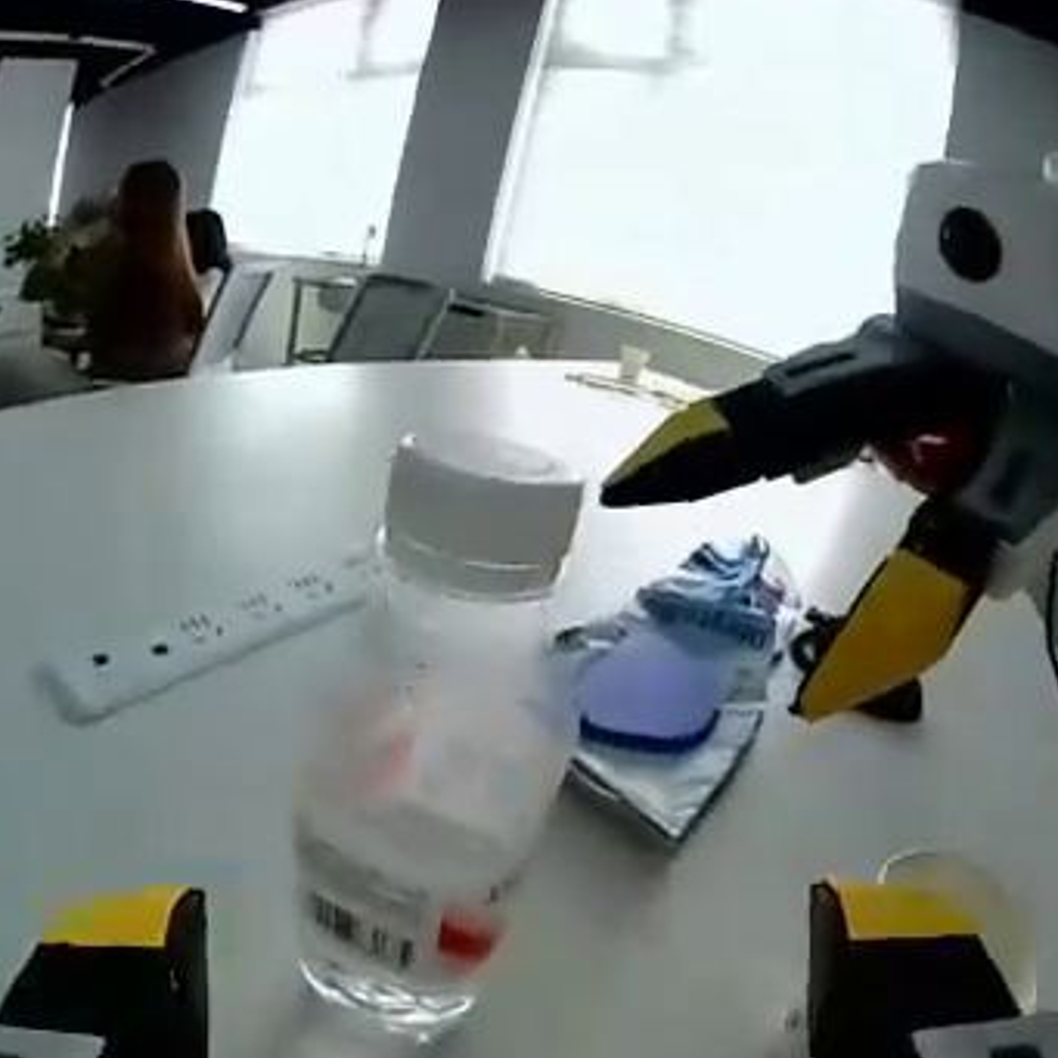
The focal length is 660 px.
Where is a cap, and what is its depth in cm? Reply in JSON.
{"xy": [479, 504], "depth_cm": 9.8}
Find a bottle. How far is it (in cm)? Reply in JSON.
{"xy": [439, 758], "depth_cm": 11.1}
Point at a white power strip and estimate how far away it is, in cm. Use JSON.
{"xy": [94, 681], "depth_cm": 27.8}
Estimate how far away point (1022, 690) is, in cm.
49.5
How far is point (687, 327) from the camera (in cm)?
232.1
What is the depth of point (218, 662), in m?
0.316
